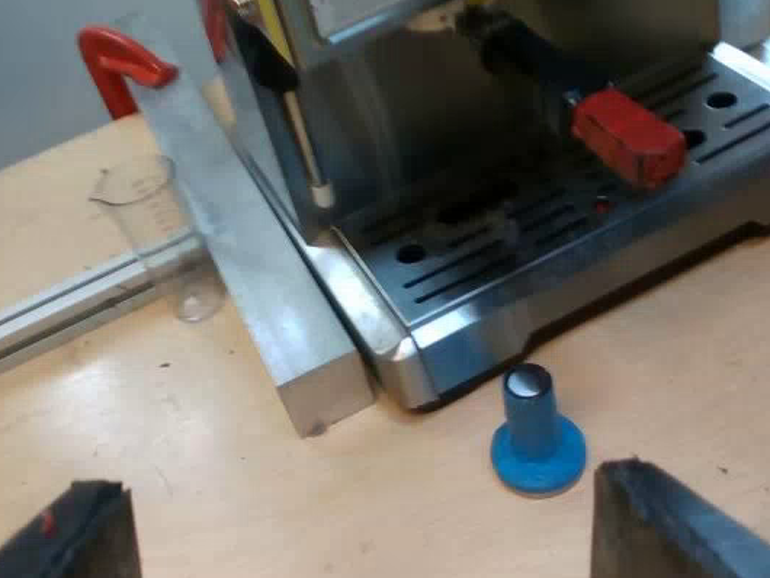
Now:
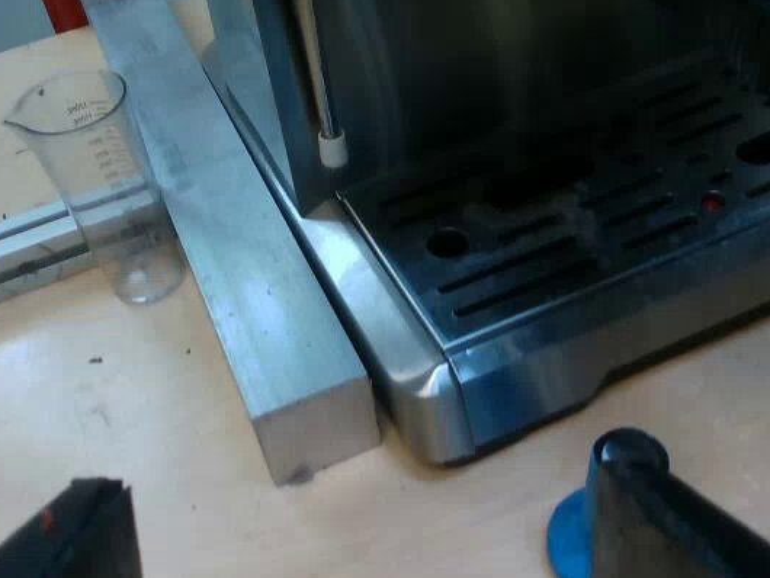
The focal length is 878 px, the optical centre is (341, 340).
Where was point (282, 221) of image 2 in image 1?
[293, 249]
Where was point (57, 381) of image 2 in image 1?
[138, 382]
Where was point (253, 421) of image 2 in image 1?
[278, 392]
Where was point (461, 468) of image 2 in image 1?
[432, 412]
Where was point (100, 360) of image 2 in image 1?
[169, 364]
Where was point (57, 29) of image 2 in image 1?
[114, 117]
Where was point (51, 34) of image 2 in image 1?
[109, 121]
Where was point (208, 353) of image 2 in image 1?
[247, 352]
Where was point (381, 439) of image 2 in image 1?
[374, 398]
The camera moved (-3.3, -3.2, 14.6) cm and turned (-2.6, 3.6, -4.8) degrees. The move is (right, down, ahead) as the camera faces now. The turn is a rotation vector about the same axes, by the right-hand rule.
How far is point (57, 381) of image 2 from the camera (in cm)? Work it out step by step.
In image 1: (138, 382)
Lens distortion: small
With the camera's turn undone = (138, 382) rotated by (2.6, -3.6, 4.8) degrees = (78, 323)
Parallax in y = 323 − 381 = -58 px
Pixels from centre = 323 − 340 = -17 px
Depth = (focal length × move down − pixels from centre × move ahead) ÷ parallax = (878 × (-3.2) − (-17) × 14.6) ÷ (-58) = (-2809.6 − (-248.2)) ÷ (-58) = -2561.4 ÷ (-58) = 44.2 cm
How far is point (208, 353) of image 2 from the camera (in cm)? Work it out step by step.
In image 1: (247, 352)
Lens distortion: small
With the camera's turn undone = (247, 352) rotated by (2.6, -3.6, 4.8) degrees = (192, 302)
Parallax in y = 302 − 353 = -51 px
Pixels from centre = 302 − 340 = -38 px
Depth = (focal length × move down − pixels from centre × move ahead) ÷ parallax = (878 × (-3.2) − (-38) × 14.6) ÷ (-51) = (-2809.6 − (-554.8)) ÷ (-51) = -2254.8 ÷ (-51) = 44.2 cm
